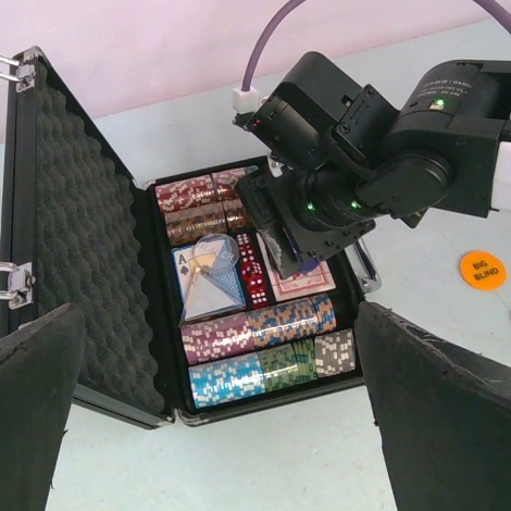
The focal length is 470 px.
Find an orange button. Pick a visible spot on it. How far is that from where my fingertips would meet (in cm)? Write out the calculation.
Where the fingertips would meet: pixel (219, 314), depth ≈ 14.9 cm
Orange button: pixel (483, 269), depth ≈ 52.2 cm
Forward = object depth - fingertip depth = 52.2 - 14.9 = 37.3 cm
Right of the fingertips ≈ 29.3 cm
Down from the fingertips ≈ -0.6 cm
Total distance = sqrt(forward^2 + right^2 + down^2) = sqrt(37.3^2 + 29.3^2 + (-0.6)^2) = 47.4 cm
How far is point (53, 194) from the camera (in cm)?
37.8
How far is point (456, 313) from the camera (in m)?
0.498
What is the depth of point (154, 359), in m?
0.454
